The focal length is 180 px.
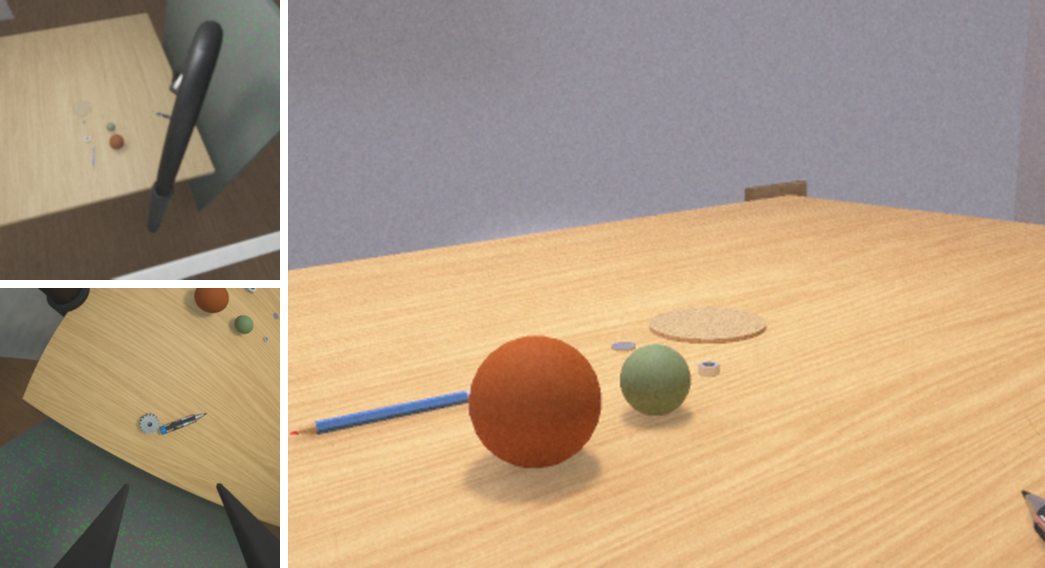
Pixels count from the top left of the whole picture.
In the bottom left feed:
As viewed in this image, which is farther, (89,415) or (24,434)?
(24,434)

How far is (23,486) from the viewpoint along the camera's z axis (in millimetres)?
304

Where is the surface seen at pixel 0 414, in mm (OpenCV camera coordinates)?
(-1242, -113, 1261)

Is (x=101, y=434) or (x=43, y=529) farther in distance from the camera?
(x=101, y=434)

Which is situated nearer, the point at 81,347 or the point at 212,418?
the point at 81,347

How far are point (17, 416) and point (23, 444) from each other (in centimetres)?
113.8

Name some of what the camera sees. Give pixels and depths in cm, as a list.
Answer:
- marker (181, 423): 34.9 cm
- nut (266, 338): 31.4 cm
- coin (276, 316): 29.6 cm
- gear (150, 426): 35.0 cm
- ball (211, 299): 24.2 cm

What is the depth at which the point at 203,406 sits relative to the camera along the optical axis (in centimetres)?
35.9

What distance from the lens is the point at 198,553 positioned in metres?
0.390

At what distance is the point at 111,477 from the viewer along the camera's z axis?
53.9 cm

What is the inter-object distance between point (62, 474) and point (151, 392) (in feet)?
0.972

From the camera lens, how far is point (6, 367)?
1.156 m

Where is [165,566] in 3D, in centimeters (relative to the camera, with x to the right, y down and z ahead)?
(4.6, 30.1, 30.7)

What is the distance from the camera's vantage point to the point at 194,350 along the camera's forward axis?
1.069ft

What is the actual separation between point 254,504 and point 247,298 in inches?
23.14

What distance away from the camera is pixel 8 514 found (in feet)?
0.745

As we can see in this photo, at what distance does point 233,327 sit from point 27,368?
141.2 cm

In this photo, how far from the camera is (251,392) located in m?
0.354
